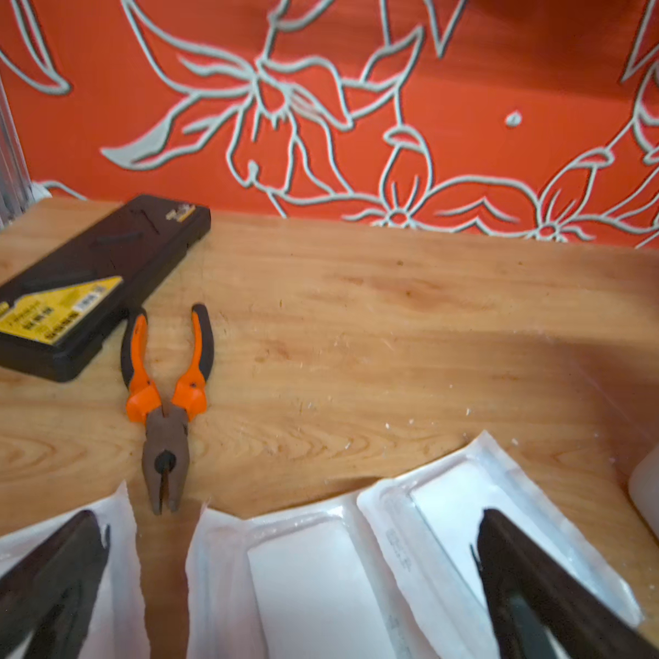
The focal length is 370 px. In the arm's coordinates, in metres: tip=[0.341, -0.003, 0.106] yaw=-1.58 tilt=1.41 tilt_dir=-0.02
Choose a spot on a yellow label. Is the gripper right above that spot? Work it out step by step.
Yellow label: at (52, 310)
Going straight down, the gripper lands at: (272, 645)
Offset right in the image: about -0.165 m
Offset up in the image: about 0.166 m
Image right, in the arm's axes = (cos(yaw), sin(yaw)) = (cos(-1.58), sin(-1.58)) = (-0.009, -1.000)
Image up, in the arm's axes = (-sin(yaw), cos(yaw)) = (1.000, -0.009)
Move = offset right * image right + offset up * image up = -0.165 * (-0.009, -1.000) + 0.166 * (1.000, -0.009) = (0.167, 0.164) m
Goal = tip + move = (0.341, -0.003) + (0.167, 0.164) = (0.508, 0.161) m
Length of the move = sqrt(0.167^2 + 0.164^2) = 0.234 m
Lined up (within 0.02 m)? 0.234 >= 0.02, so no
